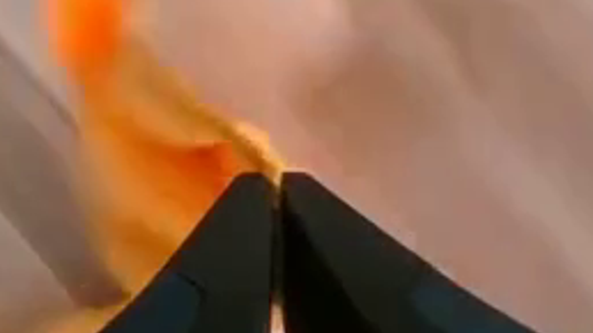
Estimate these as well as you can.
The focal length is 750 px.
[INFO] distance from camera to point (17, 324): 0.250 m
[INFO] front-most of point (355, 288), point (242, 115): point (355, 288)
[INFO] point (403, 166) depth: 0.229 m
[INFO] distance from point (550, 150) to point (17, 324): 0.178 m
